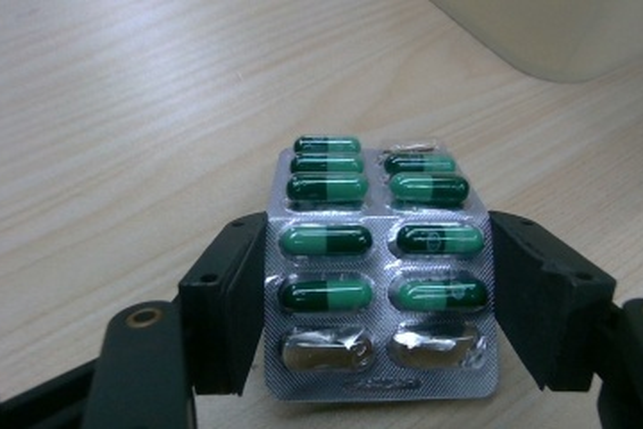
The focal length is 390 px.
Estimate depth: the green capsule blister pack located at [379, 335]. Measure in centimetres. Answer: 8.5 centimetres
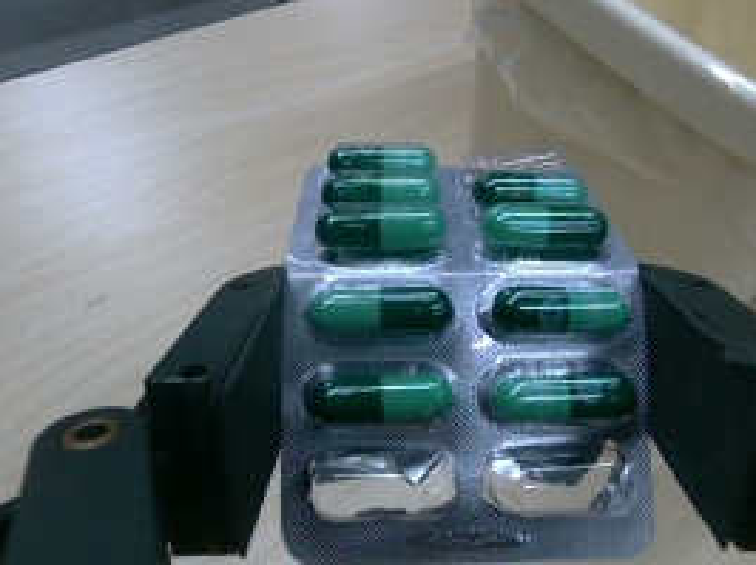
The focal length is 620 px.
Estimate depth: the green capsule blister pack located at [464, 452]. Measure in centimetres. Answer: 8.9 centimetres
